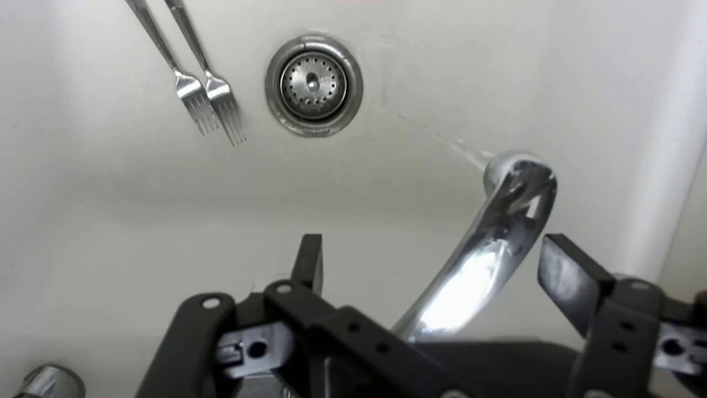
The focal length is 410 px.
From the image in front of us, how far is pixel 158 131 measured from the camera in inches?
18.26

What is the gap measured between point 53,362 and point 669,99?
0.677m

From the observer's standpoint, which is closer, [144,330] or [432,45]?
[144,330]

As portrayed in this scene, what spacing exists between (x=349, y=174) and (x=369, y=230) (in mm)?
80

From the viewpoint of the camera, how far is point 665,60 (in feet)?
1.524

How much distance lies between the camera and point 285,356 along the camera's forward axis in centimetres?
11.7

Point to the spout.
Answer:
(486, 262)

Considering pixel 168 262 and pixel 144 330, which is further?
pixel 168 262

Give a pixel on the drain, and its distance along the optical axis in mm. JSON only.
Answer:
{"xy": [314, 85], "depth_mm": 477}

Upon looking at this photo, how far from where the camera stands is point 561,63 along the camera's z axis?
0.484 m

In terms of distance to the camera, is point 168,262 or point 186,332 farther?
point 168,262

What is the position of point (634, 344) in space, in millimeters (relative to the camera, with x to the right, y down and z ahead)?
(59, 30, 86)

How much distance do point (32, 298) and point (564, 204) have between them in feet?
1.930

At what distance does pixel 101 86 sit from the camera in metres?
0.437

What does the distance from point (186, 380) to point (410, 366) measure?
0.147 ft

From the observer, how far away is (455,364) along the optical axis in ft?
0.290

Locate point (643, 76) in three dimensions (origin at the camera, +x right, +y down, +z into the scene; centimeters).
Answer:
(33.5, -14.7, 47.5)

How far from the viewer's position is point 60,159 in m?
0.430

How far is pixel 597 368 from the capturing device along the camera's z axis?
76 mm
